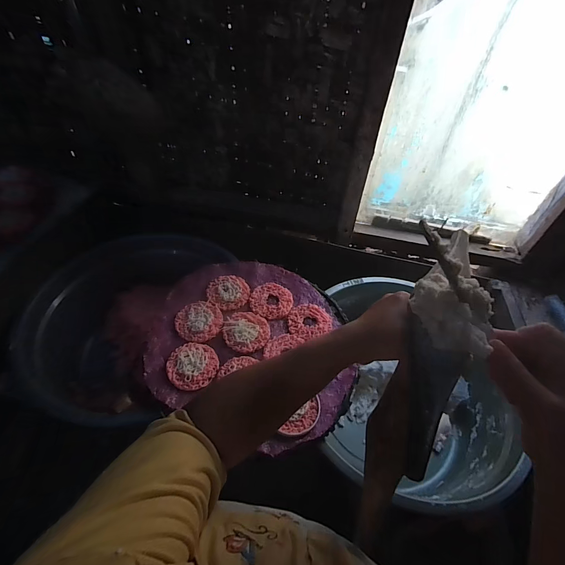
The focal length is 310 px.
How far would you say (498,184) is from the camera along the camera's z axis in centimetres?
197.0

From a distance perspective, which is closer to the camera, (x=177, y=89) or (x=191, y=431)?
(x=191, y=431)

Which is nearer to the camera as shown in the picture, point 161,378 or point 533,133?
point 161,378

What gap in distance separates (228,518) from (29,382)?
19.22 inches

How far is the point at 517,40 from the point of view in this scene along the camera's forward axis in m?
1.462

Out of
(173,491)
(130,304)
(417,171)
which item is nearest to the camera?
(173,491)

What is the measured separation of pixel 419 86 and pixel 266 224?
1455 mm

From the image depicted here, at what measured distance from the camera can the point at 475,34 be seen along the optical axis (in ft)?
4.975

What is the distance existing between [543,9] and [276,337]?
1877 millimetres

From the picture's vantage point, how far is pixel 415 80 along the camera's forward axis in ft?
5.615

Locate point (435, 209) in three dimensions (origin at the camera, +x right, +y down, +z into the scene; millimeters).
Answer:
(1107, -529, 2241)

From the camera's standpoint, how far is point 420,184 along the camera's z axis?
2151 millimetres

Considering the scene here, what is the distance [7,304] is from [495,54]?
2180 mm

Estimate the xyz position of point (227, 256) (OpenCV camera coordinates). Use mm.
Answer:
(-123, -59, 704)

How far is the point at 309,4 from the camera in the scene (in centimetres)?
58.0

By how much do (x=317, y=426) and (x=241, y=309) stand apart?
0.793ft

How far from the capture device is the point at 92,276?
0.716m

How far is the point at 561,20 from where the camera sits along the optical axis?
1327 millimetres

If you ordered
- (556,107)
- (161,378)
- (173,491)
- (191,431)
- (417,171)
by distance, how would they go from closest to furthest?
(173,491) < (191,431) < (161,378) < (556,107) < (417,171)

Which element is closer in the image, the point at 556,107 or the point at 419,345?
the point at 419,345

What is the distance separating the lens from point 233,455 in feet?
0.982

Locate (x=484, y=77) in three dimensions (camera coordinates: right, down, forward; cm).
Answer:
(106.6, -108.3, 164.0)

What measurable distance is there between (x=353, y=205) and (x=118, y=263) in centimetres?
59.0
